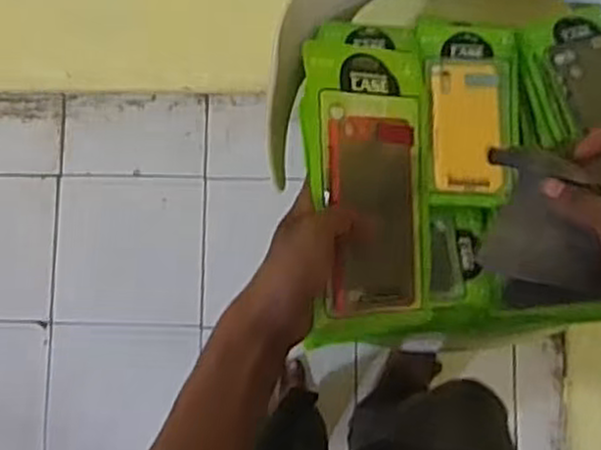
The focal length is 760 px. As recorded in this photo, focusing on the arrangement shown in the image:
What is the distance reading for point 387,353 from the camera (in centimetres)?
150.8

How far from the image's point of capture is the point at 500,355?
1.500m

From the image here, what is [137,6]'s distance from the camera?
1412 millimetres

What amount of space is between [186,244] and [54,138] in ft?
1.155

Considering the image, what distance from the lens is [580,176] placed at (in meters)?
0.536

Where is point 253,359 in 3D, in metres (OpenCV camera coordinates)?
(-0.032, 0.091, 0.515)

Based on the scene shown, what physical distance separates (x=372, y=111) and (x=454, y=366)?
0.986 metres

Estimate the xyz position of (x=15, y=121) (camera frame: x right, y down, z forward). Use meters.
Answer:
(-0.600, -0.217, 1.553)

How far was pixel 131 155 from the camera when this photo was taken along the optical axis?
1.542 m

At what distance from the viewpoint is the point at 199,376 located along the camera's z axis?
0.508 metres

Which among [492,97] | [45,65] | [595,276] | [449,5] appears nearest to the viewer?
[595,276]

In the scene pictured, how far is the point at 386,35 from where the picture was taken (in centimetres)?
89.5

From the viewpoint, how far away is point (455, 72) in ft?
2.922

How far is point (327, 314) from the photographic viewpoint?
1.794 feet

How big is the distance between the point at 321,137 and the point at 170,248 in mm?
1034

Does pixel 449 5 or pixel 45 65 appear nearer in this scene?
pixel 449 5

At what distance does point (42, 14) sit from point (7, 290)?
1.833 ft

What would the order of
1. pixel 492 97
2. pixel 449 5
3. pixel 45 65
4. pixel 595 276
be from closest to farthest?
pixel 595 276
pixel 492 97
pixel 449 5
pixel 45 65

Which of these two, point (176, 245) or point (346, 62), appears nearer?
point (346, 62)

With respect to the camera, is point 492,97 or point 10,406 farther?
point 10,406

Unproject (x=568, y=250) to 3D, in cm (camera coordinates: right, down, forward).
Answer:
(18.1, 1.8, 53.5)

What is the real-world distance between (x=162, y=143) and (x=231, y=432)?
1.110 metres

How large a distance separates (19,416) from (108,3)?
82.5 cm
